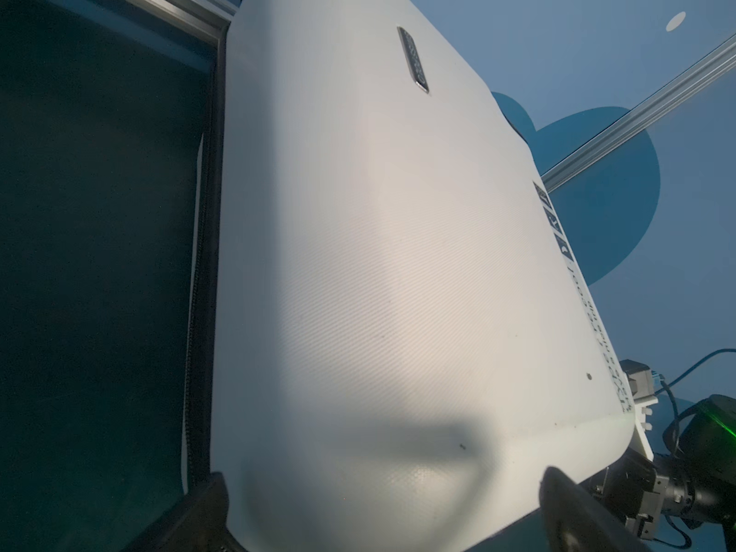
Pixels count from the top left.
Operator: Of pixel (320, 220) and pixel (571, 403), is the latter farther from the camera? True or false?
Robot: true
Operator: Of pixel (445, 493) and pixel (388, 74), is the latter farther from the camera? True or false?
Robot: true
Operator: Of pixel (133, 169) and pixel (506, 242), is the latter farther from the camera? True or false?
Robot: false
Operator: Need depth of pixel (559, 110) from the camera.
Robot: 22.1 inches
